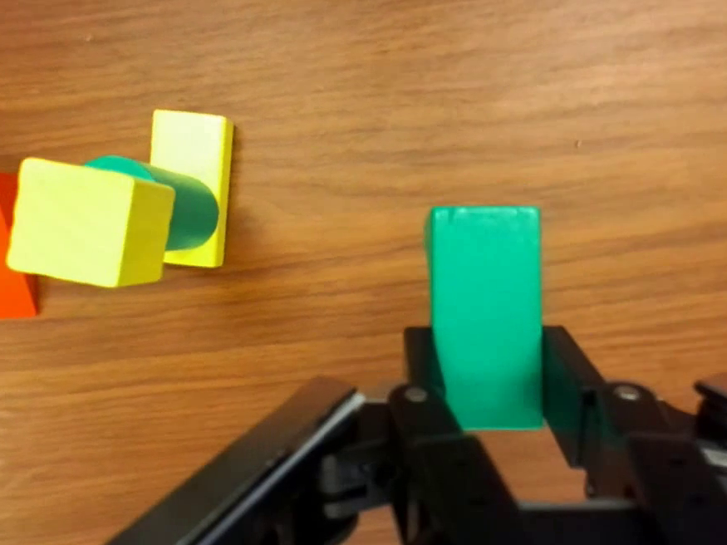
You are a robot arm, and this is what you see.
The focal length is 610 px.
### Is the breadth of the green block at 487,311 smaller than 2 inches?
yes

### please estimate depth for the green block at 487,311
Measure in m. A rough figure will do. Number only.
0.16

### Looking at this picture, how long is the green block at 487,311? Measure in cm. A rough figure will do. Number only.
6

